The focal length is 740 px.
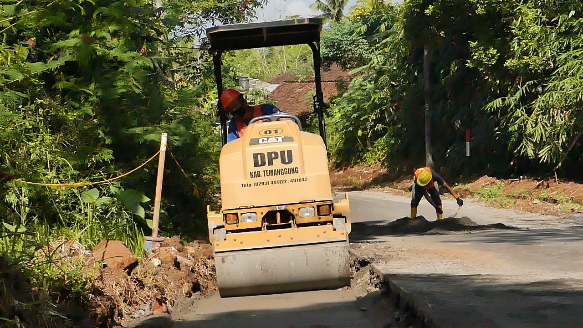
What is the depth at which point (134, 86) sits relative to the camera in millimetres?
10703

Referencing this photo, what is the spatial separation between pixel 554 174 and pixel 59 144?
1457 centimetres

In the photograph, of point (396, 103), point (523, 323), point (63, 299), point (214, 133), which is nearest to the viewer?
point (523, 323)

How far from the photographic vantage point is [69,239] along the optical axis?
8.71m

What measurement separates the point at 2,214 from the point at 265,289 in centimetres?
335

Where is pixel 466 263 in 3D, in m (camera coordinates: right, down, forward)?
(2.15, 1.22, 9.09)

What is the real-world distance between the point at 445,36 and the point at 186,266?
1942 cm

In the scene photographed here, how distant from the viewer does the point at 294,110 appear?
48906mm

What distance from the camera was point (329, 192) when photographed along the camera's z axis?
26.1 feet

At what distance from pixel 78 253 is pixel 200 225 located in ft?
14.5

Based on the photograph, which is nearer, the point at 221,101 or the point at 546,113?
the point at 221,101

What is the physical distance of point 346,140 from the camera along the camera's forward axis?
131 ft

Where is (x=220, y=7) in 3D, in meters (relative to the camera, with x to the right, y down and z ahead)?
(-2.13, -4.69, 22.09)

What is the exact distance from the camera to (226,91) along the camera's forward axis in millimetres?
9336

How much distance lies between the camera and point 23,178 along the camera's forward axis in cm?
930

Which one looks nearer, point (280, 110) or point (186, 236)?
point (280, 110)

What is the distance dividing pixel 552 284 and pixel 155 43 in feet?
27.3

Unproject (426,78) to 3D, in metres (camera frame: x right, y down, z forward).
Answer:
(5.26, -3.35, 28.83)

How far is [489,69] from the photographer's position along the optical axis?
22.9 m

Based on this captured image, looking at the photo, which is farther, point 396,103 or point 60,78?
point 396,103

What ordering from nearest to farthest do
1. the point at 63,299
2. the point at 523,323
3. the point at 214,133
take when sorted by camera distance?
1. the point at 523,323
2. the point at 63,299
3. the point at 214,133

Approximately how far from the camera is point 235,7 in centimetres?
2267

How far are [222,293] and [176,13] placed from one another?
10.3 m
